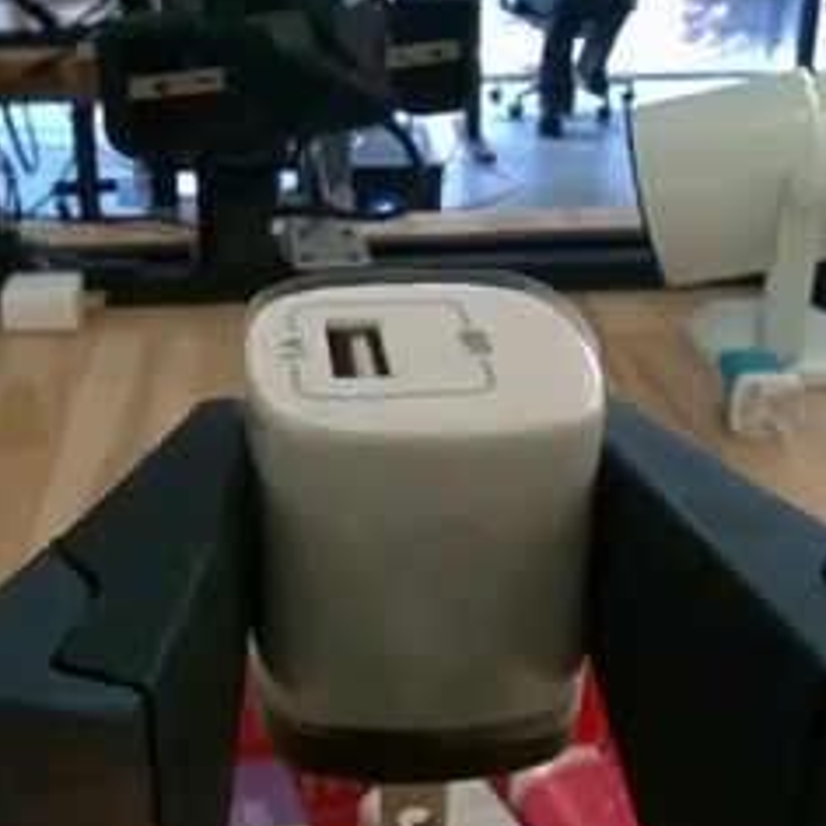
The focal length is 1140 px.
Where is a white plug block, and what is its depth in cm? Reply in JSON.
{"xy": [425, 411], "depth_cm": 9.2}
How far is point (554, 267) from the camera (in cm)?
75.0
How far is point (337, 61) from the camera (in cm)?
50.1
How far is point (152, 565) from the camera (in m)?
0.072
